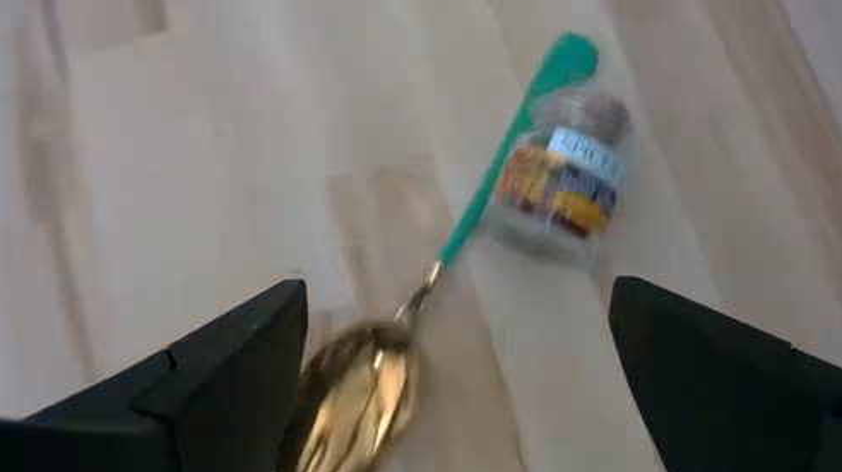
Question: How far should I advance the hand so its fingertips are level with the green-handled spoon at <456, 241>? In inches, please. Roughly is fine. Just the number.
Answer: 4

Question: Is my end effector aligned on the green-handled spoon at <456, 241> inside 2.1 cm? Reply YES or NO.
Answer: NO.

